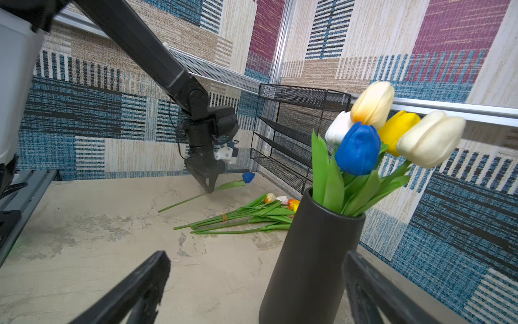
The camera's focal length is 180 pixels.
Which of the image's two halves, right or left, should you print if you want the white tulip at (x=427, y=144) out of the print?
Left

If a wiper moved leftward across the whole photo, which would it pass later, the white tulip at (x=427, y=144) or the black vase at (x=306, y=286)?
The black vase

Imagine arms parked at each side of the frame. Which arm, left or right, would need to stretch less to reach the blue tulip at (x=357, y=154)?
Right

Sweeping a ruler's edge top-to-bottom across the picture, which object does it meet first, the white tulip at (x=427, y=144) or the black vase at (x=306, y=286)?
The white tulip

